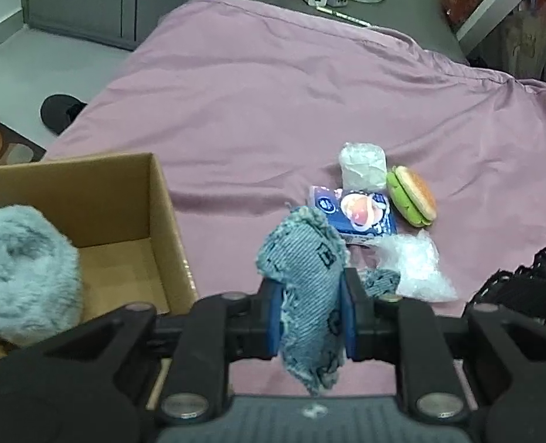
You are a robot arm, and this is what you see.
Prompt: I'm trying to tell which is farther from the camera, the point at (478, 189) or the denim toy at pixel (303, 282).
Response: the point at (478, 189)

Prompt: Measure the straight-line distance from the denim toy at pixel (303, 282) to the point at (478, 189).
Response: 375 millimetres

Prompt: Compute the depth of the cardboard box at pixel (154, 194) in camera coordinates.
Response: 288 millimetres

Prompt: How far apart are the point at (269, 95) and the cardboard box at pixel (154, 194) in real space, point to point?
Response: 244 millimetres

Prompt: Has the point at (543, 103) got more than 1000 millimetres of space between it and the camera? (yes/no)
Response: no

